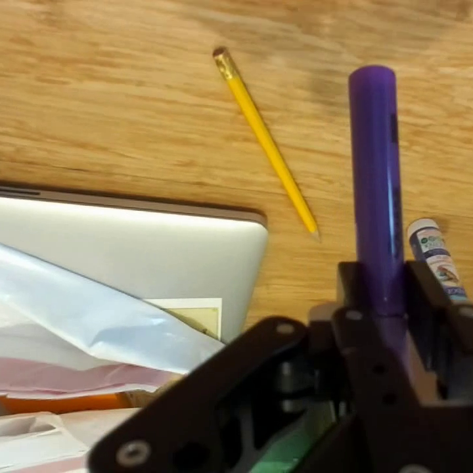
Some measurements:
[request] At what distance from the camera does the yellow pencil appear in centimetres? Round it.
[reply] 24
